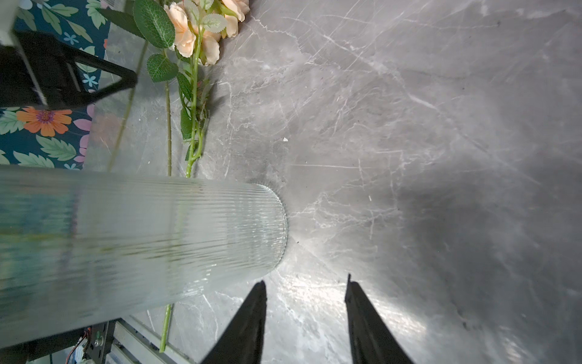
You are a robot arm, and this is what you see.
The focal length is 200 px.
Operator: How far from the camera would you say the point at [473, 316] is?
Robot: That's 0.119 m.
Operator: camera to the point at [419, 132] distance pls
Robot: I'd say 0.147 m.
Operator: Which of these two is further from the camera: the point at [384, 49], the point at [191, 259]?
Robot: It's the point at [384, 49].
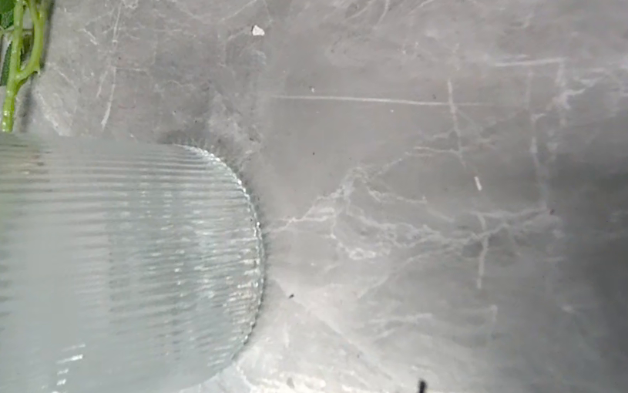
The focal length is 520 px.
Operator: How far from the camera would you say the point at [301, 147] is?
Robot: That's 0.187 m.
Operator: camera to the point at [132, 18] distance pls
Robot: I'd say 0.233 m.
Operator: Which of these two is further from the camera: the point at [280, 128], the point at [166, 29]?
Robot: It's the point at [166, 29].
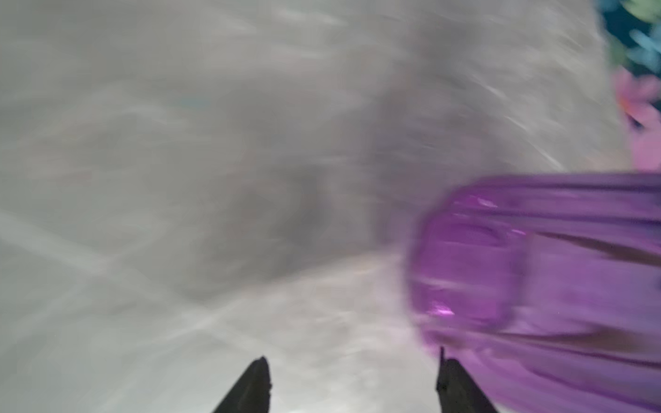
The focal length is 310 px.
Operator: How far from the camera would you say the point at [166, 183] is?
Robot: That's 0.151 m.
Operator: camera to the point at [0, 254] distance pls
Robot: I'd say 0.135 m.
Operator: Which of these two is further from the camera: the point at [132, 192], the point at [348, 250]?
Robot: It's the point at [348, 250].
